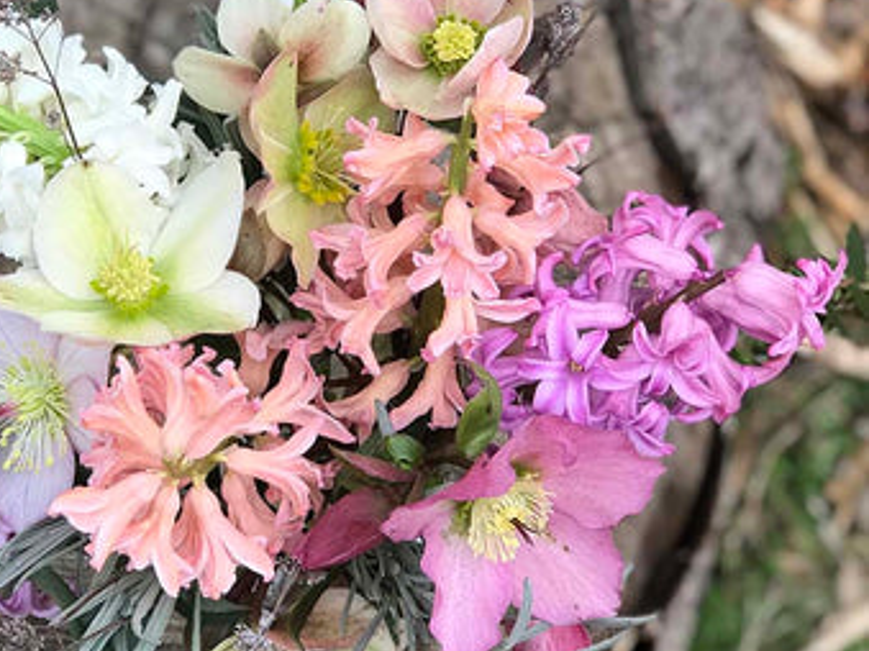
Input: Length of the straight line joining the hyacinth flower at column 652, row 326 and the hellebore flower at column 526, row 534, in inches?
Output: approximately 2.5 in
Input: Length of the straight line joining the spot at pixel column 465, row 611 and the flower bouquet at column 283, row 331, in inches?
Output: approximately 3.3 in
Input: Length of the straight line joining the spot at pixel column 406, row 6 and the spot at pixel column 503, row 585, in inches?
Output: approximately 5.7 in
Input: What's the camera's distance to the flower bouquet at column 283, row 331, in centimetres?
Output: approximately 61.6 cm
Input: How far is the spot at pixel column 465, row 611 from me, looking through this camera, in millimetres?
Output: approximately 589 mm
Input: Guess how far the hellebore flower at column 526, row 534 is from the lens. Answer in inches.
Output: approximately 24.1 in
